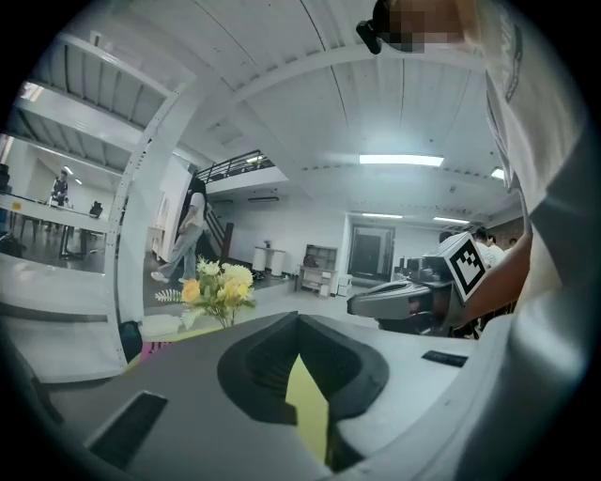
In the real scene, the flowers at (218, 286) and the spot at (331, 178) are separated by 135.3 inches, point to point.
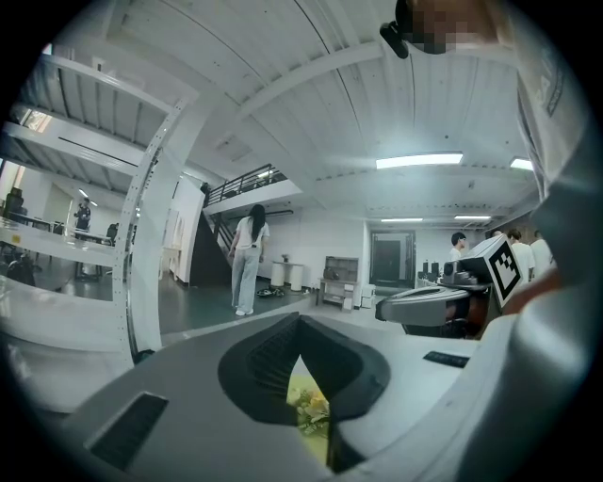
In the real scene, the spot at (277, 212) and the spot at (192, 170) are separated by 222.5 inches, point to point.
